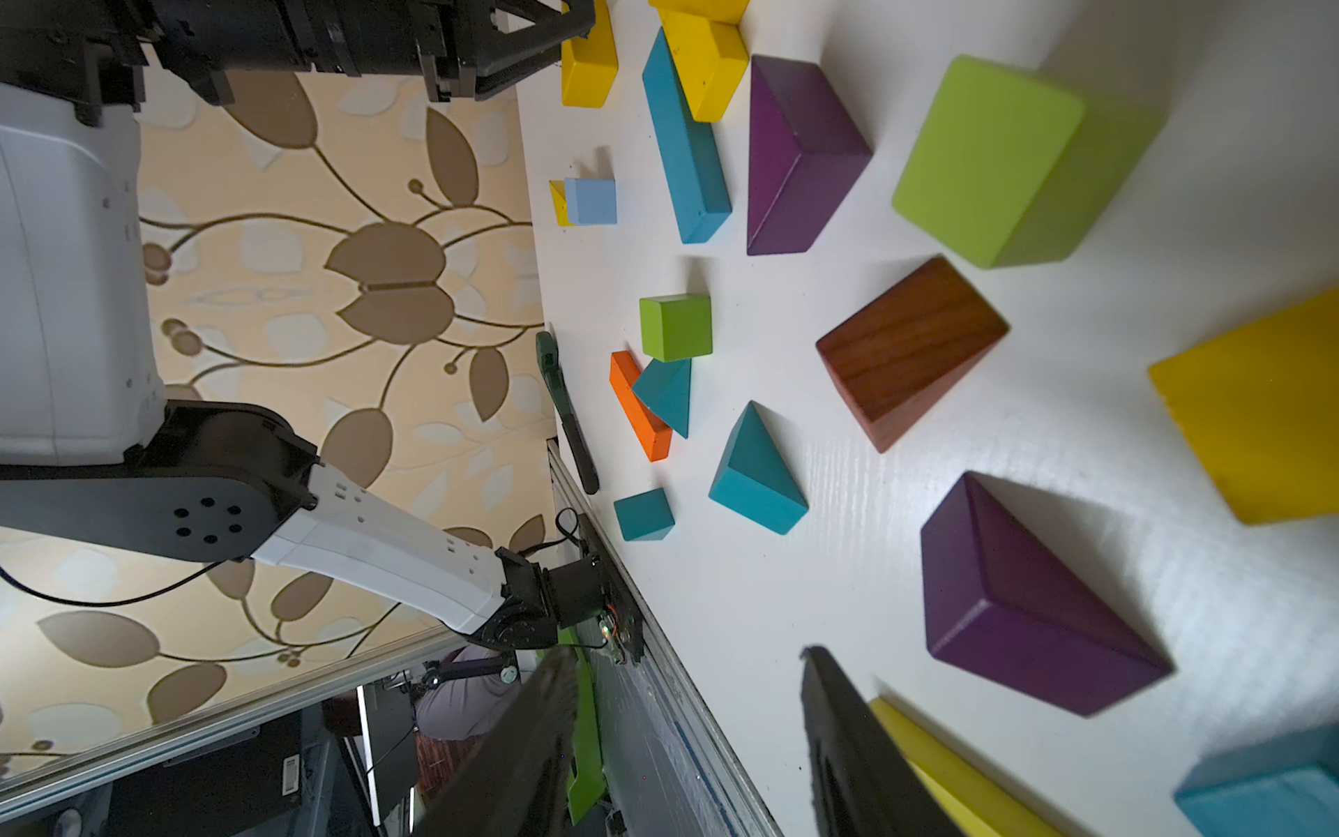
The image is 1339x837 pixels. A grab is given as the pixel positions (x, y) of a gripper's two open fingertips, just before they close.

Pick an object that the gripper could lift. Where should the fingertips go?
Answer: [[800, 12], [807, 294]]

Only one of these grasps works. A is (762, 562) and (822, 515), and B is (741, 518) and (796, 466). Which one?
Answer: B

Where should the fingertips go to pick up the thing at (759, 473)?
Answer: [[733, 515], [780, 408]]

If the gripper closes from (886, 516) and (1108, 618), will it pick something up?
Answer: No

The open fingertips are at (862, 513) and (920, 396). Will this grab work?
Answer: No

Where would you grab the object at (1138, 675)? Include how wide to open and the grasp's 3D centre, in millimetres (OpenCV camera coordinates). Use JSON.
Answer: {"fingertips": [[988, 711], [1212, 567]], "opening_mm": 73, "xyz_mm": [96, 56, 114]}

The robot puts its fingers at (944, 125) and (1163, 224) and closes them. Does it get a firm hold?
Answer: Yes

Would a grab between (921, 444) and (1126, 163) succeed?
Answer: No

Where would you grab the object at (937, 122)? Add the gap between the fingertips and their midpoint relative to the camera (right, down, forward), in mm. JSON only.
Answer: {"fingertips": [[936, 67], [1162, 305]], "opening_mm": 73, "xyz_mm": [78, -49, 103]}

